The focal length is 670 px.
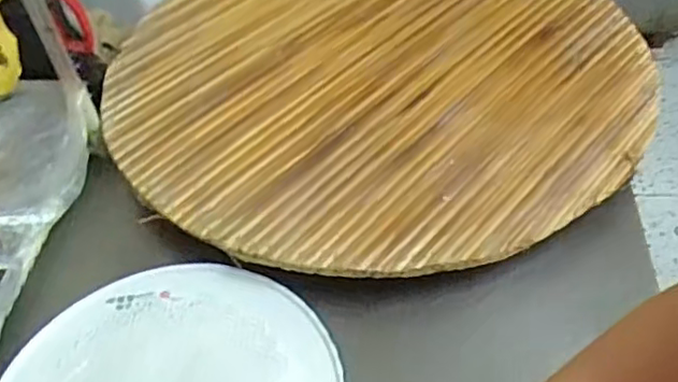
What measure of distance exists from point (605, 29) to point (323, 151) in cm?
40.2

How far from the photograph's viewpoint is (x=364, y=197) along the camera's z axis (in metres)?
0.62

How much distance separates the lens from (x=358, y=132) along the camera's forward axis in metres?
0.70

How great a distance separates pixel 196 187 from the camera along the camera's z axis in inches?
25.86

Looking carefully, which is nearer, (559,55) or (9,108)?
(9,108)

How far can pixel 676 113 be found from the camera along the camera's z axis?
2.20 m

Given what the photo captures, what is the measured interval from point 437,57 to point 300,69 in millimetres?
162

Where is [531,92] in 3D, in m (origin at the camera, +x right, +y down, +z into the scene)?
(0.213, -0.109, 0.728)

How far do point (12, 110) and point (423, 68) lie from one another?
17.09 inches

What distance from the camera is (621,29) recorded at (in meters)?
0.81

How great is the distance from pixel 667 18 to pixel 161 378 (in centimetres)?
257.0

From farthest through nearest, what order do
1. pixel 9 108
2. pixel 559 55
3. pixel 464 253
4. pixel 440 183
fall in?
1. pixel 559 55
2. pixel 9 108
3. pixel 440 183
4. pixel 464 253

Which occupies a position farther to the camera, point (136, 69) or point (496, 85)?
point (136, 69)

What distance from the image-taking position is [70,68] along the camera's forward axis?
70.7cm

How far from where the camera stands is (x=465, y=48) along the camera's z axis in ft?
2.58

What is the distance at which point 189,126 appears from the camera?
73.6 cm

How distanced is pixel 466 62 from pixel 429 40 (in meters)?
0.06

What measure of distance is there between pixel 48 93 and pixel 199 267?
0.26 meters

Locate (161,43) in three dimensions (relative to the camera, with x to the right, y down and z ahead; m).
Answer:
(-0.225, -0.188, 0.876)

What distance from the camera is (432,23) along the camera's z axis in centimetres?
83.0

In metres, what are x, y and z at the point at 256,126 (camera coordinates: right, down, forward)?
(-0.086, -0.068, 0.714)

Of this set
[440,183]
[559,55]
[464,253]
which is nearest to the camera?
[464,253]
